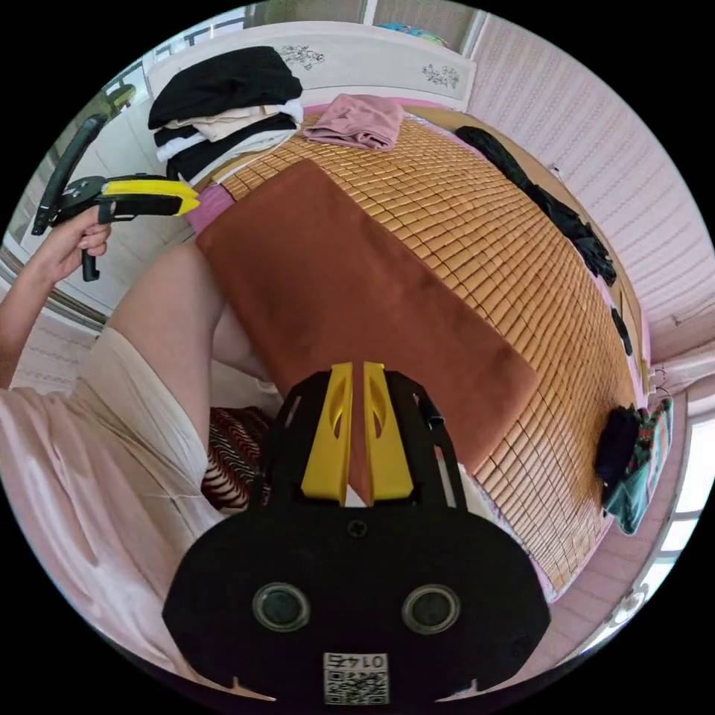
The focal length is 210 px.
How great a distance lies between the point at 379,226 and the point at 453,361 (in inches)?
8.75

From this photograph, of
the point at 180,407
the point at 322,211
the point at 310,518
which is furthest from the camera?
the point at 322,211

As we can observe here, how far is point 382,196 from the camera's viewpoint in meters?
0.34

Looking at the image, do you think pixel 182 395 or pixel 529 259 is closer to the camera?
pixel 182 395

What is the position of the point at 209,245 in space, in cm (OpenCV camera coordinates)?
(-24.4, -19.5, 25.6)

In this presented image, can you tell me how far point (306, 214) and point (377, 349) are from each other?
235 mm

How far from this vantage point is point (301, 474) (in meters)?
0.06

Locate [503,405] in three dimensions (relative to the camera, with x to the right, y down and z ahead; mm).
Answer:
(190, 53, 234)

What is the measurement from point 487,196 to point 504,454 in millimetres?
635

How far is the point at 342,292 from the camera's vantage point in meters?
0.25

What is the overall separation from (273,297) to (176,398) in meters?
0.18

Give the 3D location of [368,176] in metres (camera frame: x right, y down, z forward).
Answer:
(0.021, -0.420, 0.355)

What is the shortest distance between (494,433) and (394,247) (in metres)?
0.29

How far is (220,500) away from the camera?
227 millimetres

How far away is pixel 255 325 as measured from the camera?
252 mm

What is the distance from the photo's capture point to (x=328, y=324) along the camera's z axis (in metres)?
0.25

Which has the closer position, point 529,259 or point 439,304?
point 439,304

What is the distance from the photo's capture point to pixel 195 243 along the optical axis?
0.26m

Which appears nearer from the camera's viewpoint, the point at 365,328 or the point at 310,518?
the point at 310,518

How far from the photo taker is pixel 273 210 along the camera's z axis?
26.0 centimetres

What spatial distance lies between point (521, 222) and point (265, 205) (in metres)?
0.65

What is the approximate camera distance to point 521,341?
323 mm

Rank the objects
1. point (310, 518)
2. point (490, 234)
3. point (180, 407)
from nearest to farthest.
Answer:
point (310, 518)
point (180, 407)
point (490, 234)
